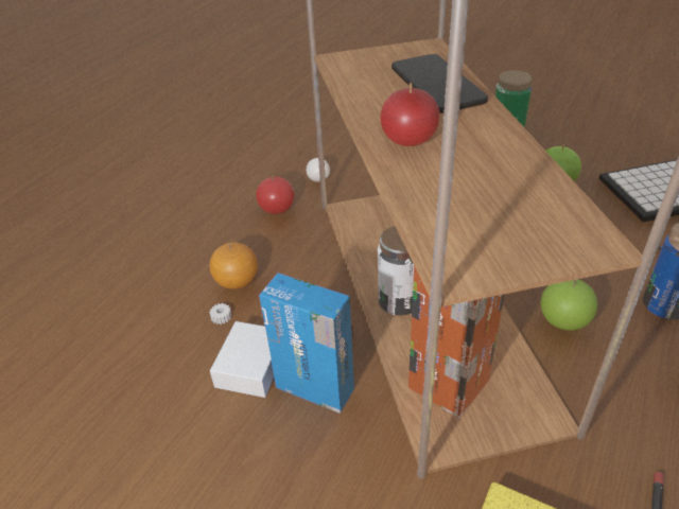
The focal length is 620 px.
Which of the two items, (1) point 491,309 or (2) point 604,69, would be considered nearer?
(1) point 491,309

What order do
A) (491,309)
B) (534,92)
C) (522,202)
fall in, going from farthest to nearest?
(534,92)
(491,309)
(522,202)

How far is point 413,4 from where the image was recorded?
1787 mm

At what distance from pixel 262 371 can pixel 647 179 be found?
2.439 ft

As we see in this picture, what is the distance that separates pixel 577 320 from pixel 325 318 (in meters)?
0.356

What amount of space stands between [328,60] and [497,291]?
1.611 ft

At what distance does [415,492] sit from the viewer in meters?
0.674

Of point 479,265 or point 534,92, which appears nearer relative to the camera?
point 479,265

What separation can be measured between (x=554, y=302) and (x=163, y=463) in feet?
1.715

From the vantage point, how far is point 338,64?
0.865 metres

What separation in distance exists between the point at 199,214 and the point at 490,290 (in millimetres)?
672

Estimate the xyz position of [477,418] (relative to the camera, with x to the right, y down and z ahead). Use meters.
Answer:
(0.164, 0.194, 0.734)

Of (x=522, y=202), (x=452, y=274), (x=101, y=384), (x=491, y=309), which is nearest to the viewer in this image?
(x=452, y=274)

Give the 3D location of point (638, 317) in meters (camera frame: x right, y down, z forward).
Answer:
(0.410, 0.087, 0.850)

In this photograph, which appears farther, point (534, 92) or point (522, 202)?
point (534, 92)

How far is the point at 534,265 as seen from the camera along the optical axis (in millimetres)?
538

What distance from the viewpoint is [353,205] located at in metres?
1.062

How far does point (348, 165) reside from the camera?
45.92 inches

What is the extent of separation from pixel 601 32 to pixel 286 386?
4.306 feet

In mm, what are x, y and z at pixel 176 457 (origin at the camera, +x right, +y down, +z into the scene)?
(-189, 236, 720)

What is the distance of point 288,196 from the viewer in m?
1.032

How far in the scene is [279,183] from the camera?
103.0 centimetres

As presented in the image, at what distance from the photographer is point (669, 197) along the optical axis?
1.604ft
